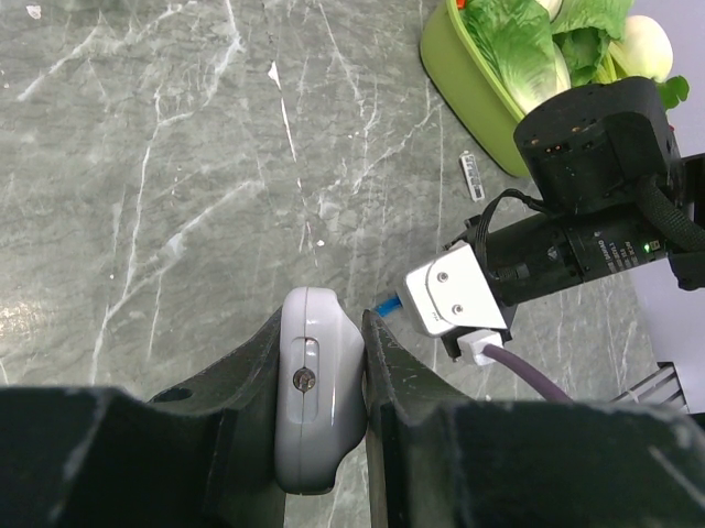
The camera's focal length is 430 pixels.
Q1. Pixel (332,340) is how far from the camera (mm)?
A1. approx. 102 millimetres

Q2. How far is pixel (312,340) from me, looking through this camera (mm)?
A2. approx. 101 millimetres

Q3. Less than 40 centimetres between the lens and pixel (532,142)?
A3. yep

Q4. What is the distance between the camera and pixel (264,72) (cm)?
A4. approx. 38.6 centimetres

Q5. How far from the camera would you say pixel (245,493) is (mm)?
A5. approx. 73 millimetres

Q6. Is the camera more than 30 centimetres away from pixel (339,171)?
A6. yep

